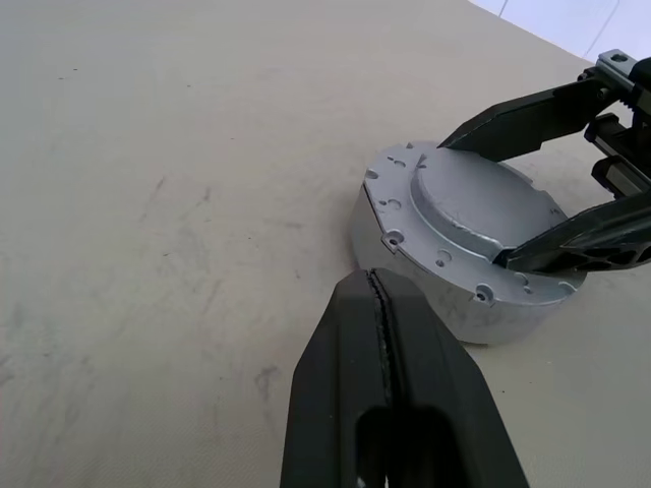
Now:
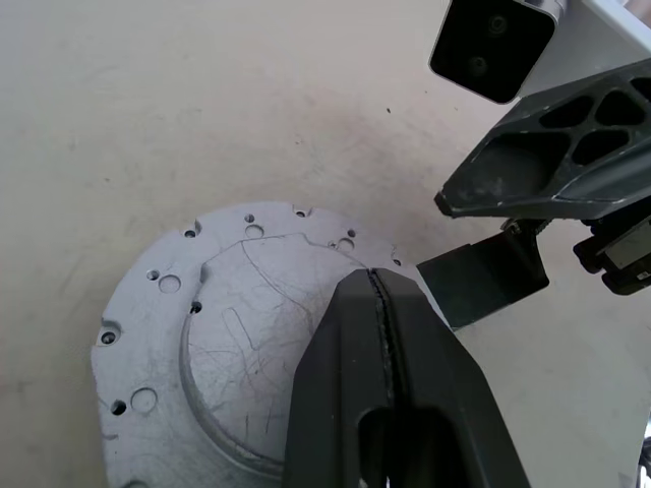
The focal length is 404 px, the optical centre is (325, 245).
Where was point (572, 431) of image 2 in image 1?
out of view
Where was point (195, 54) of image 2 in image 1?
[394, 94]
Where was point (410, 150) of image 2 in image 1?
[557, 165]
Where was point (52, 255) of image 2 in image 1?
[315, 177]
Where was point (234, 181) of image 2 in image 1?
hidden
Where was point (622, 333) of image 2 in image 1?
out of view
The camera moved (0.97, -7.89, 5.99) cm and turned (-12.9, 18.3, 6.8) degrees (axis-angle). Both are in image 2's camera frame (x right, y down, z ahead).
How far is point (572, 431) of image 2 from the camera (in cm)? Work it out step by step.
Same point in image 1: out of view, so can't triangulate
Estimated depth ≈ 15.9 cm
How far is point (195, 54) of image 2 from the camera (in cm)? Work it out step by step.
Same point in image 1: (394, 94)
Lens distortion: small
Without the rotation = (394, 94) rotated by (12.9, -18.3, -6.8) degrees = (237, -23)
Shift in y = -23 - 54 = -77 px
Pixels from centre = -23 - 245 = -268 px
Depth = (focal length * move down - pixels from centre * move ahead) / shift = (404 * (-7.89) - (-268) * 5.99) / (-77) = (-3187.56 - (-1605.32)) / (-77) = -1582.24 / (-77) = 20.5 cm
